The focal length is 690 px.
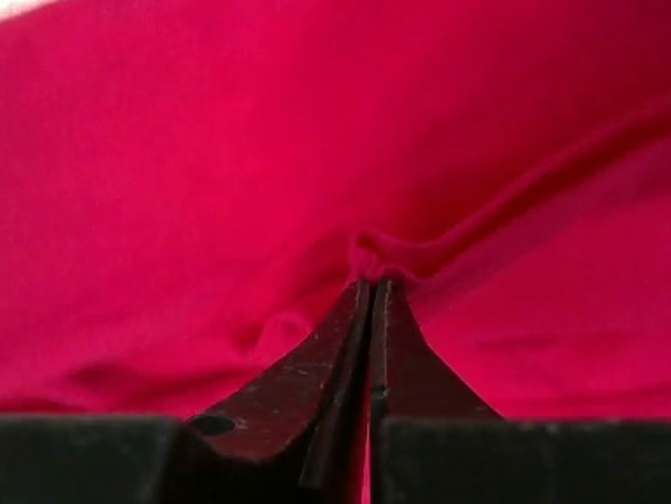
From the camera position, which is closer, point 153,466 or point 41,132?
point 153,466

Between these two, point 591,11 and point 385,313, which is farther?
point 591,11

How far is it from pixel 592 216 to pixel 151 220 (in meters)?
0.12

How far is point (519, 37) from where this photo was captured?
15.8 cm

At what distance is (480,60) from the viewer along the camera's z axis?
16.2 centimetres

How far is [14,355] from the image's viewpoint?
21.2cm

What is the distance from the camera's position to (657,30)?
0.15m

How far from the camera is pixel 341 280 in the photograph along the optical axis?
0.618 feet

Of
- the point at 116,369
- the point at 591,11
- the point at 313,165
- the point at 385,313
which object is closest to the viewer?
the point at 385,313

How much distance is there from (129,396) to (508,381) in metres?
0.11

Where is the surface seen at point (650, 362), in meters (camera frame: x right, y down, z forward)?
(0.088, 0.031, 0.187)

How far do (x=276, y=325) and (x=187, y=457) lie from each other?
0.522 feet

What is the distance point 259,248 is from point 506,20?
88mm

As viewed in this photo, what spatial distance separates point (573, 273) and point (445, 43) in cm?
6.7

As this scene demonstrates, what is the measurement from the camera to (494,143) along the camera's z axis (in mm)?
170

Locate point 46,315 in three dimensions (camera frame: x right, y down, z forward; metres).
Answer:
(-0.082, 0.018, 0.206)

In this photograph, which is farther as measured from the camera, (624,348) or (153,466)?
(624,348)

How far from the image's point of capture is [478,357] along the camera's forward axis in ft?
0.63

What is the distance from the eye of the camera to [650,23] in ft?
0.50

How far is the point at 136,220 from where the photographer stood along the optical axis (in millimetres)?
191

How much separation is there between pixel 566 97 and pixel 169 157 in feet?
0.33

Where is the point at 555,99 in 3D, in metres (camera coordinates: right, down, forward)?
(0.054, -0.037, 0.164)

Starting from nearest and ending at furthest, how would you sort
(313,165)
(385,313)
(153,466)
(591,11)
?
(153,466)
(385,313)
(591,11)
(313,165)
